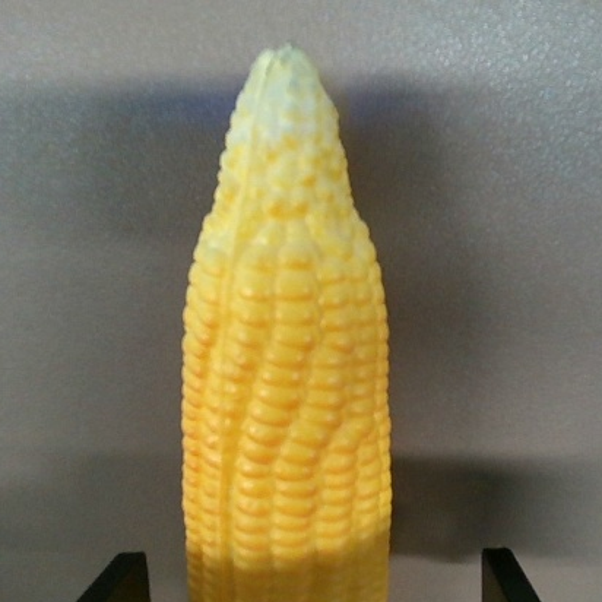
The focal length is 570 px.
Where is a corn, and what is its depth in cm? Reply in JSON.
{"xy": [284, 347], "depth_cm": 10.0}
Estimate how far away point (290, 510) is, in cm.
10.9
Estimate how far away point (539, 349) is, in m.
0.139
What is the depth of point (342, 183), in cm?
10.5
